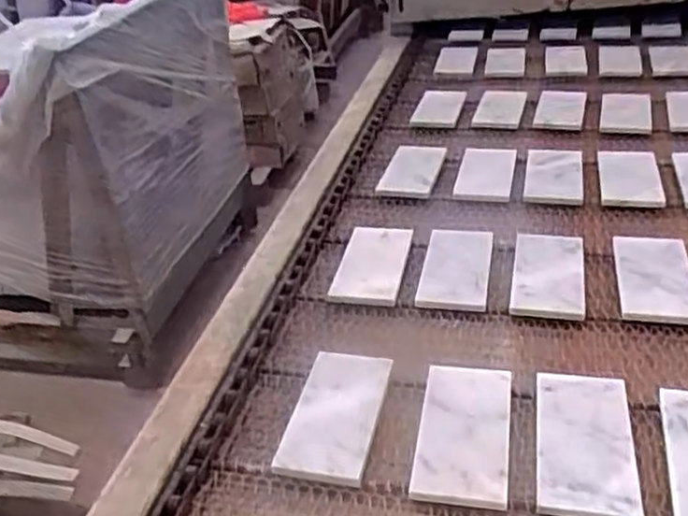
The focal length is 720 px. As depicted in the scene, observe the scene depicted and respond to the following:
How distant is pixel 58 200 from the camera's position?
5.209ft

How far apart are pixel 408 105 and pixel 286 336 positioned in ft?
2.49

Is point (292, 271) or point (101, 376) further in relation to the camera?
point (101, 376)

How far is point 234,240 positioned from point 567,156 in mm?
1745

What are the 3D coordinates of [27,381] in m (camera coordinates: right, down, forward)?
(-0.895, 0.350, 2.017)

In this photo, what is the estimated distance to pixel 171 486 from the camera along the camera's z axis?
0.62m

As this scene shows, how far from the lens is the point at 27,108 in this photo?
56.93 inches

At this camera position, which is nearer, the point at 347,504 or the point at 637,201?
the point at 347,504

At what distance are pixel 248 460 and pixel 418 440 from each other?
154 mm

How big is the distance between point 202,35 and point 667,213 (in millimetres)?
1479

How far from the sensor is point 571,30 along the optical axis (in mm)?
1693

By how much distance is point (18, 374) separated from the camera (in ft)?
6.62

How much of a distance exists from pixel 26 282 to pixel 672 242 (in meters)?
1.58

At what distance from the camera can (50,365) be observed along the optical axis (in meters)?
1.97

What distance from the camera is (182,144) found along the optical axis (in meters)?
1.95

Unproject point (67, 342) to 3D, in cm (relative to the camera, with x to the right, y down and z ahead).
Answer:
(-73.6, 22.6, 190.3)

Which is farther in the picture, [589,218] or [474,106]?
[474,106]

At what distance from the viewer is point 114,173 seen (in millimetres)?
1591

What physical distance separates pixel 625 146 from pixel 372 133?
418mm

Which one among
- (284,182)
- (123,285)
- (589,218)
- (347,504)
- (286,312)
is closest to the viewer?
(347,504)

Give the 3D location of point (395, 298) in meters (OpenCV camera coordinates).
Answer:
(0.060, 0.047, 0.833)

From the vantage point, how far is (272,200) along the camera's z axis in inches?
110.94

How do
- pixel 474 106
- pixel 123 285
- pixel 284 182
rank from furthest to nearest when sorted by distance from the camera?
pixel 284 182
pixel 123 285
pixel 474 106
